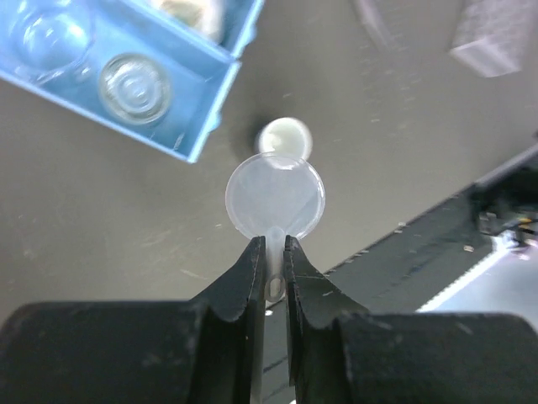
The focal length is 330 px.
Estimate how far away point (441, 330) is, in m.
0.032
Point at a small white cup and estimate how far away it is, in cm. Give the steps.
Location: (284, 136)
Edge pixels: (259, 132), (312, 141)
Size in the image = √((312 - 259)² + (141 - 132)²) = 54 px
Actual size ≈ 4.9 cm
Distance from the camera = focal length · actual size / size in the image = 330 · 4.9 / 54 = 29.9 cm
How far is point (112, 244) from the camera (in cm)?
27.4
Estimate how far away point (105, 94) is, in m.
0.180
